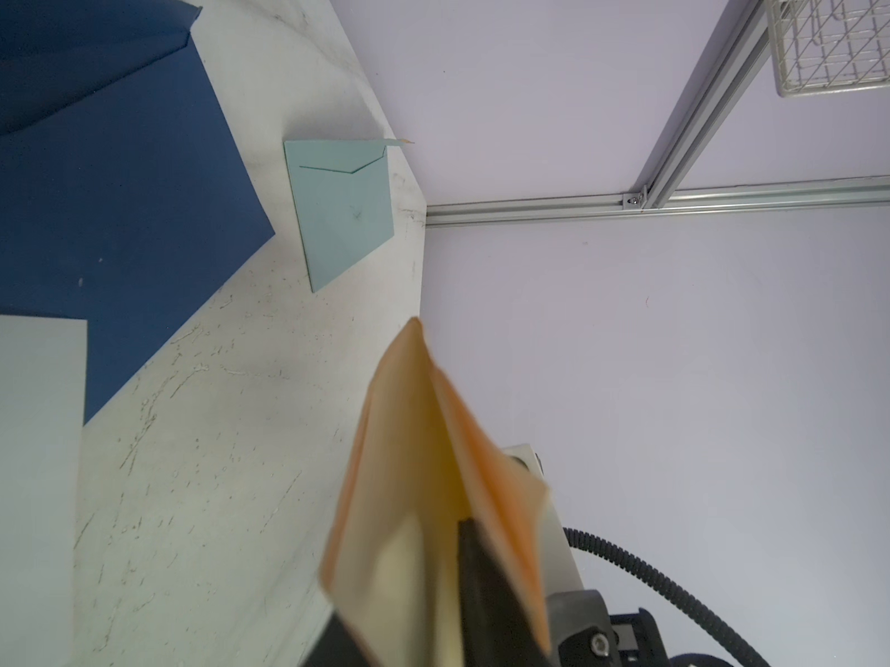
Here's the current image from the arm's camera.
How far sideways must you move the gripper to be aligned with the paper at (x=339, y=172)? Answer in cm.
8.8 centimetres left

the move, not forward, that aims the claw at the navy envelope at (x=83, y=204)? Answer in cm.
14.0 centimetres left, then 6.2 centimetres up

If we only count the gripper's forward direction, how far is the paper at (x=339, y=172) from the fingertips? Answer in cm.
32.0 centimetres

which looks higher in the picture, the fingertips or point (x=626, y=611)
the fingertips

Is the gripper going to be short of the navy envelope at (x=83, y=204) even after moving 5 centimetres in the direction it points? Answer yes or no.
yes

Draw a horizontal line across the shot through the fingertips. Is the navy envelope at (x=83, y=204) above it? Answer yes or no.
yes

